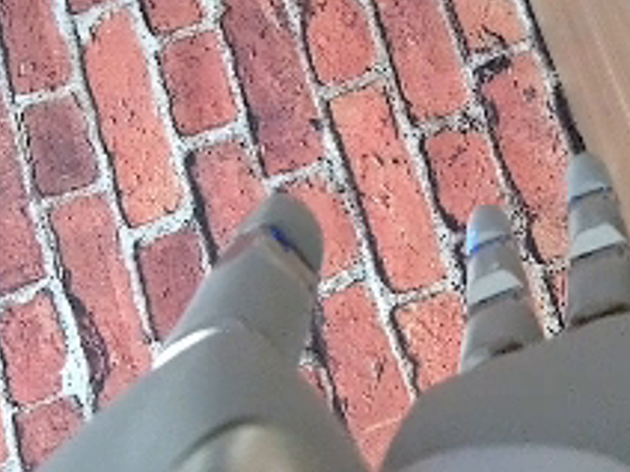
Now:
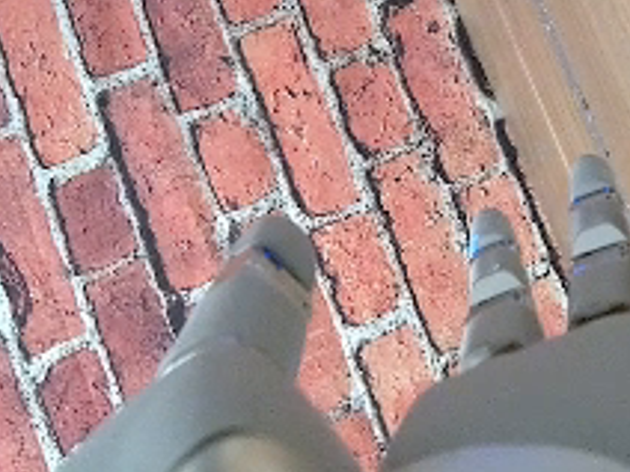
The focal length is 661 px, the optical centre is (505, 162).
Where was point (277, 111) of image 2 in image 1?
[365, 177]
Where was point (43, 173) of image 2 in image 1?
[128, 233]
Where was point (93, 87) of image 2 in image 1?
[181, 146]
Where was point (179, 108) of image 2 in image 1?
[266, 171]
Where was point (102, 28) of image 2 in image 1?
[192, 84]
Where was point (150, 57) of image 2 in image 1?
[238, 117]
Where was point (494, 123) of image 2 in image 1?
hidden
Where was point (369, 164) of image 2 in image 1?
[457, 238]
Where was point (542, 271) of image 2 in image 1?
out of view
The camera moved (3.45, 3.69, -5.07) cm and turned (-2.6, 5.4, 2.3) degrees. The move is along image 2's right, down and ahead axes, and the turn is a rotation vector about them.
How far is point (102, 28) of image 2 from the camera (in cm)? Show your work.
Match in image 1: (192, 84)
Lens distortion: small, but non-square pixels can throw off triangulation
Depth ≈ 63.3 cm
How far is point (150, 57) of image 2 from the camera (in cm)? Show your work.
Match in image 1: (238, 117)
Lens distortion: small, but non-square pixels can throw off triangulation
Depth ≈ 63.4 cm
